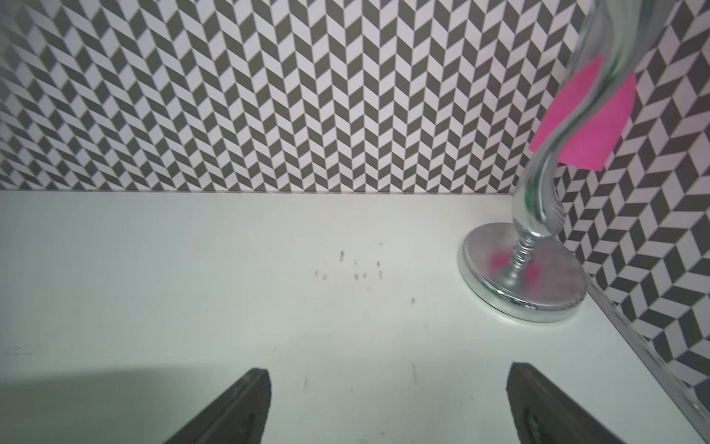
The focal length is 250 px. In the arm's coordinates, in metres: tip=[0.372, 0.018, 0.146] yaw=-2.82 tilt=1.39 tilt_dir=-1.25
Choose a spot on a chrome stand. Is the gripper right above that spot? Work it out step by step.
Chrome stand: at (526, 276)
Where the gripper would land: below the image
Gap right in the image: about 0.184 m
Gap up in the image: about 0.166 m
Image right, in the arm's axes = (cos(yaw), sin(yaw)) = (cos(-2.82), sin(-2.82)) = (-0.949, -0.316)
Image up, in the arm's axes = (-sin(yaw), cos(yaw)) = (0.316, -0.949)
Move = gap right * image right + gap up * image up = 0.184 * (-0.949, -0.316) + 0.166 * (0.316, -0.949) = (-0.122, -0.216) m
Target = tip + move = (0.372, 0.018) + (-0.122, -0.216) = (0.250, -0.198) m
Distance to move = sqrt((-0.122)^2 + (-0.216)^2) = 0.248 m
Lined up (within 0.02 m)? 0.248 >= 0.02, so no
